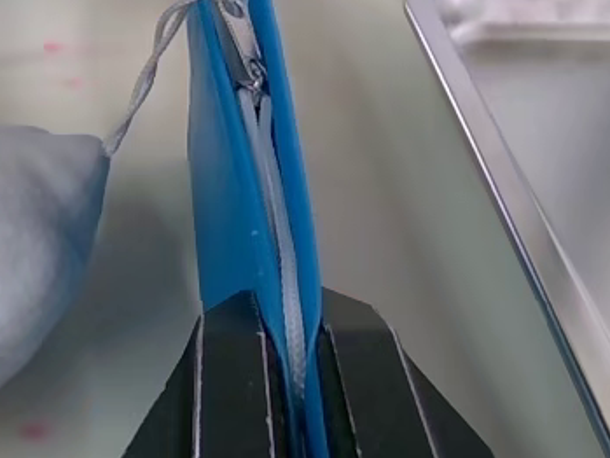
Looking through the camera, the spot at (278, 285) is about 8 cm away.
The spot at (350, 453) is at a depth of 6 cm.
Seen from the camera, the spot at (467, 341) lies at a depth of 18 cm.
